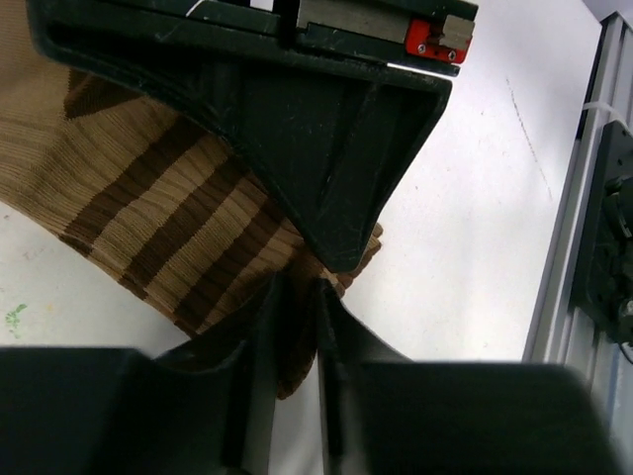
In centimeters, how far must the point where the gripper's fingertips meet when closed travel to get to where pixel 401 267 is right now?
7.1

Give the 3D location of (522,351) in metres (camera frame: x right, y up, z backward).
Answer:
(0.123, -0.066, -0.228)

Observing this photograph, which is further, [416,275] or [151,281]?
[416,275]

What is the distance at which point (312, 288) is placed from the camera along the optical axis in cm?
15.2

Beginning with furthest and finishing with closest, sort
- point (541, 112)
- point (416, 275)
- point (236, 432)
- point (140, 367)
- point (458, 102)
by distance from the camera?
point (541, 112) → point (458, 102) → point (416, 275) → point (236, 432) → point (140, 367)

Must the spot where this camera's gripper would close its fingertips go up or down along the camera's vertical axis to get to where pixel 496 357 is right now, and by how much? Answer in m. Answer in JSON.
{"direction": "down", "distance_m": 0.048}

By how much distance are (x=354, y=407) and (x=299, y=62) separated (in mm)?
77

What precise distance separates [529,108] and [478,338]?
0.657ft

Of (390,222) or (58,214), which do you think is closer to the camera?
(58,214)

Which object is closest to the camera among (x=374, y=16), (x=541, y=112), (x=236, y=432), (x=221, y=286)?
(x=236, y=432)

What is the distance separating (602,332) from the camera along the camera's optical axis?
0.267 meters

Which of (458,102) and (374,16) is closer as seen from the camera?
(374,16)

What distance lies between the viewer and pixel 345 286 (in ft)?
0.587

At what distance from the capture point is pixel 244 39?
83 millimetres

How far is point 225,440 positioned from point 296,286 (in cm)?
9.3

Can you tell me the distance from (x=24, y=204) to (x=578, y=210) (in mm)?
340

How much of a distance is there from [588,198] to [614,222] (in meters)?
0.026

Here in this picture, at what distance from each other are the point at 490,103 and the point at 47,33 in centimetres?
27.9

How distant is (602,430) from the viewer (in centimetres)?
3.0

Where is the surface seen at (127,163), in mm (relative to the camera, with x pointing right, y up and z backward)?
(-69, 28, -141)

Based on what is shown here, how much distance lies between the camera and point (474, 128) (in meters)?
0.262

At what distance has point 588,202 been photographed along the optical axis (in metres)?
0.302

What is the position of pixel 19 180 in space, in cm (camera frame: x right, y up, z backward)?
(-9.6, 1.9, -12.4)

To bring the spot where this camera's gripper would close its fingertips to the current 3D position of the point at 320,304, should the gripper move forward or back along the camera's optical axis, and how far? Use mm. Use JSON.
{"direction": "back", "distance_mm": 36}

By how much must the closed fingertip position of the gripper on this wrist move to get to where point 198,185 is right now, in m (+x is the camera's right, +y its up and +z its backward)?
(-0.040, 0.039, -0.001)

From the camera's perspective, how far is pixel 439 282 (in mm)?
210

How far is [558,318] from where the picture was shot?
9.80 inches
